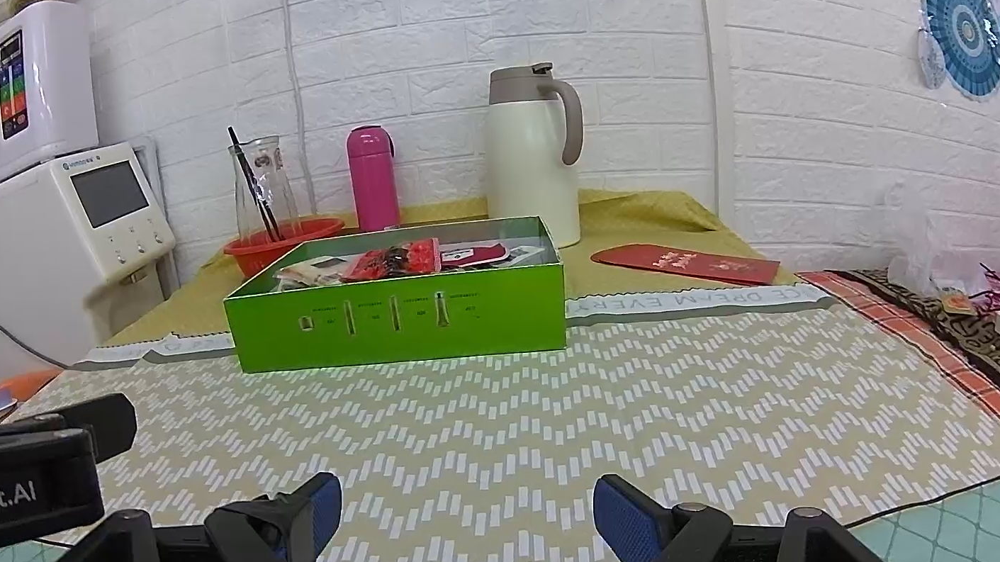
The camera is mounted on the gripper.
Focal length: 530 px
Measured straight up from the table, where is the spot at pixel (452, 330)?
~2.4 centimeters
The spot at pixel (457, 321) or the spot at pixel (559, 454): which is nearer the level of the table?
the spot at pixel (559, 454)
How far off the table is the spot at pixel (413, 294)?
~5.6 centimeters
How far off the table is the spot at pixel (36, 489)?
~13.1 centimeters
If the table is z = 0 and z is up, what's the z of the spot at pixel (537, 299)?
~4.4 centimeters
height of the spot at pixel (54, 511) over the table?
~12.5 centimeters
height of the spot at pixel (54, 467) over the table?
~13.3 centimeters
